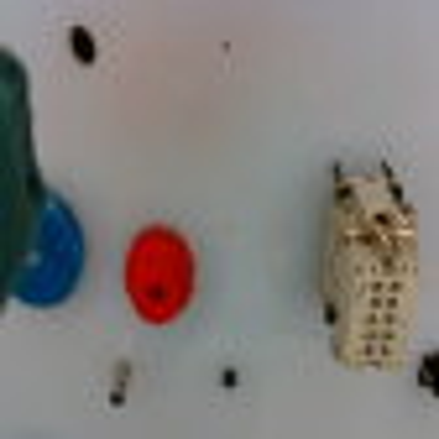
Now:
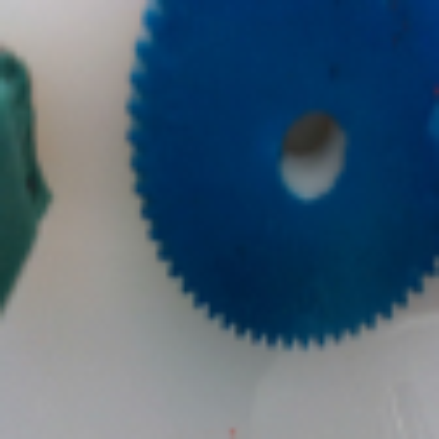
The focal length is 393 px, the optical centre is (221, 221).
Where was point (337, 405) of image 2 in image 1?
out of view
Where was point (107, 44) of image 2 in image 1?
out of view
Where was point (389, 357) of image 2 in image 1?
out of view
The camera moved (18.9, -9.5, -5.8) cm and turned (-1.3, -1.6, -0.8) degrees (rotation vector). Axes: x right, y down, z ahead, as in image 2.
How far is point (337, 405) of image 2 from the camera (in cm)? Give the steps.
Match in image 1: out of view, so can't triangulate
Depth by eye: about 35.5 cm
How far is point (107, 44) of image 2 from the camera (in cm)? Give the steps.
Match in image 1: out of view, so can't triangulate
Depth by eye: about 25.4 cm
